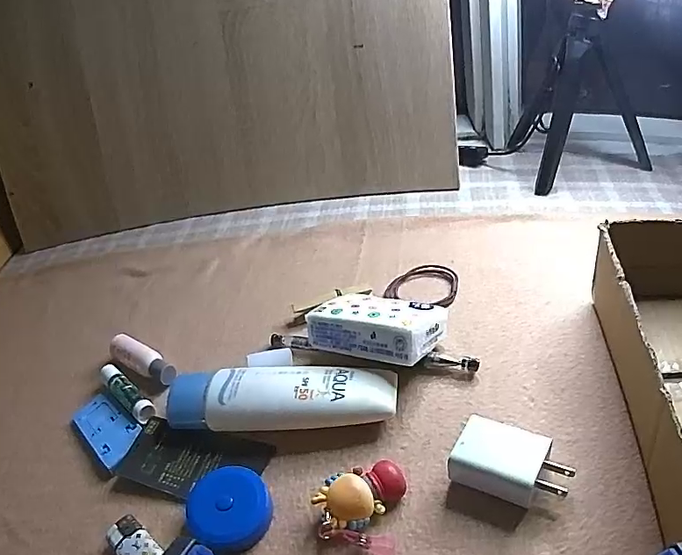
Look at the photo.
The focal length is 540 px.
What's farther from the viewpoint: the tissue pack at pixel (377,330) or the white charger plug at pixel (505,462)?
The tissue pack

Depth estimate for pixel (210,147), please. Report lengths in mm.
547 mm

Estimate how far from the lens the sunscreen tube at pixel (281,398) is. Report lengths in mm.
308 mm

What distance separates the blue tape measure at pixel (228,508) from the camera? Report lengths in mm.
269 mm

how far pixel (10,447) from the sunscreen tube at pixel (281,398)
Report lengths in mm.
248 mm

